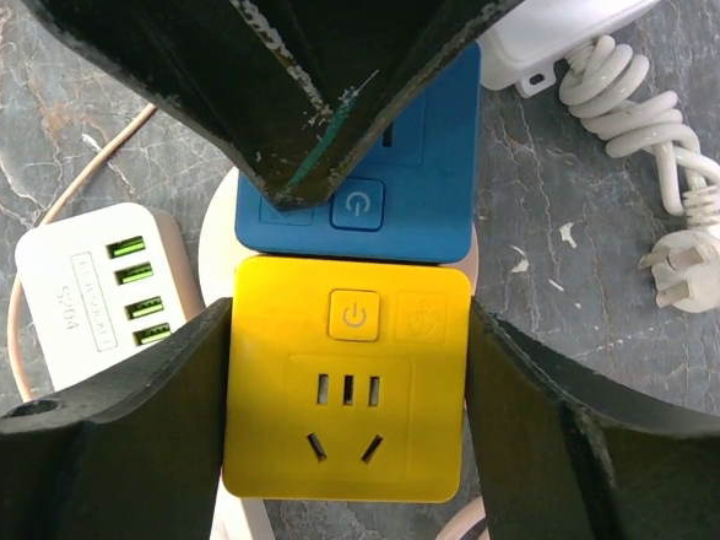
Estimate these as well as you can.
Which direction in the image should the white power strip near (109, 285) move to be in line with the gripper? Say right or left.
right
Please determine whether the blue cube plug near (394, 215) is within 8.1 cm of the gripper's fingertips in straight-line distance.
Yep.
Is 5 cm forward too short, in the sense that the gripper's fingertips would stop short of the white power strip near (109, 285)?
Nope.
